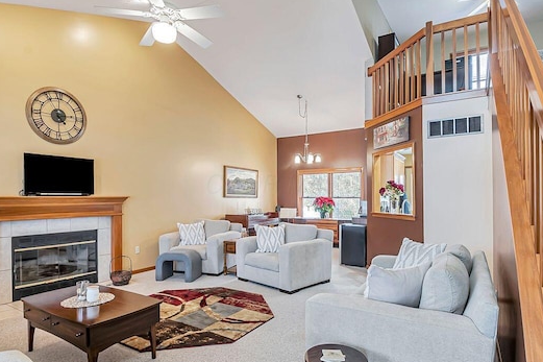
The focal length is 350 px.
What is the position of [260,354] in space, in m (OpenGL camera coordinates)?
(-0.10, -1.45, -2.88)

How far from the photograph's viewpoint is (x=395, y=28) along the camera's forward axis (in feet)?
23.9

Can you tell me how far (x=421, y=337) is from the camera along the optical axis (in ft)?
6.00

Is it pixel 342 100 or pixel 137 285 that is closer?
pixel 137 285

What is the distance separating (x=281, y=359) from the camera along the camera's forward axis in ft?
9.14

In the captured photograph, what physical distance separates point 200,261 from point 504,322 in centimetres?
419

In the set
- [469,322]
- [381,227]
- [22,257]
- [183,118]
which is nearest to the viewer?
[469,322]

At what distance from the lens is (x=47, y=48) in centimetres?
476

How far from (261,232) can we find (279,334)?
2136 millimetres

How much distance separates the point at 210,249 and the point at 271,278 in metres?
1.26

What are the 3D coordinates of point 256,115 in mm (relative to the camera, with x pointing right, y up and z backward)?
(-363, 1623, -8573)

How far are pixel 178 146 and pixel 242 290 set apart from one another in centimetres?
315

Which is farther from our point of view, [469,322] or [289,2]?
[289,2]

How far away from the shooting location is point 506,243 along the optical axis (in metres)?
2.34

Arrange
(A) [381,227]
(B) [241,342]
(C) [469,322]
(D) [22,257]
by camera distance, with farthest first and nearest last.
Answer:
1. (A) [381,227]
2. (D) [22,257]
3. (B) [241,342]
4. (C) [469,322]

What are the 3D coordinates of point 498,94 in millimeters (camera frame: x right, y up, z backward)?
(1720, 654, -2621)

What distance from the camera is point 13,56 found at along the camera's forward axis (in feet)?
14.6

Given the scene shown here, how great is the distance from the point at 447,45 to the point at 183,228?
6.06 meters

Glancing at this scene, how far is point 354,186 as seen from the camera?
27.8 ft

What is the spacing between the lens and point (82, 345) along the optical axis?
2.42 m

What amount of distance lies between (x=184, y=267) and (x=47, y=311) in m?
2.68

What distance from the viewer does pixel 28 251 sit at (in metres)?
4.54

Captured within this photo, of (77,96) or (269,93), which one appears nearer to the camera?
(77,96)
